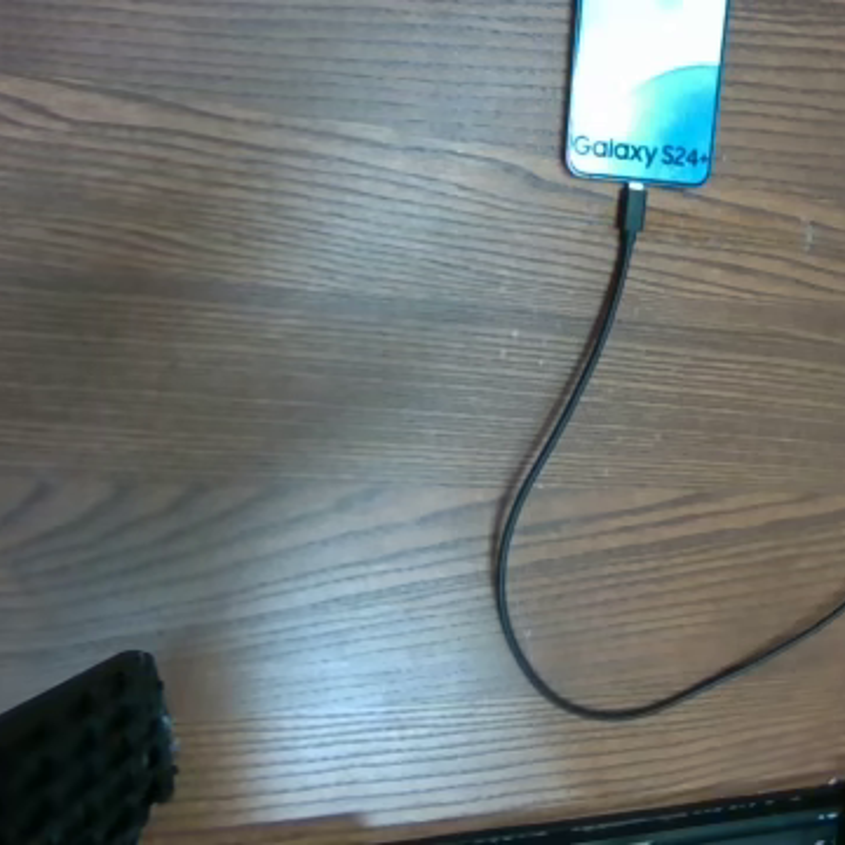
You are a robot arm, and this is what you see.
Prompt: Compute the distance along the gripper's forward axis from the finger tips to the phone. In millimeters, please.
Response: 323 mm.

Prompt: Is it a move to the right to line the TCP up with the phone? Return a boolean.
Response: True

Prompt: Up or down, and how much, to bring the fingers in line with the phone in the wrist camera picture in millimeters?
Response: Up 76 mm.

